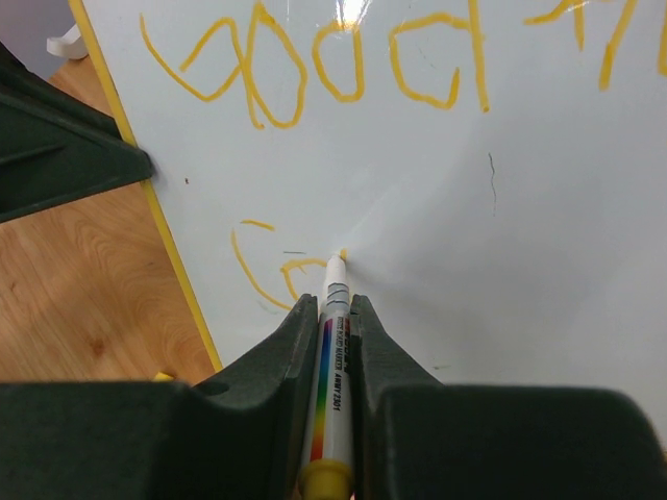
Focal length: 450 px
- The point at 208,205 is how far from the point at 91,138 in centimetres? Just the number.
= 5.6
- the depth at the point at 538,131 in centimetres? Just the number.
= 14.6
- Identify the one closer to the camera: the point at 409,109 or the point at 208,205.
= point at 409,109
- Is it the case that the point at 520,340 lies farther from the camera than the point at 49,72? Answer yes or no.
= no
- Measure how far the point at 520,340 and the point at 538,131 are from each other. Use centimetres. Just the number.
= 9.1
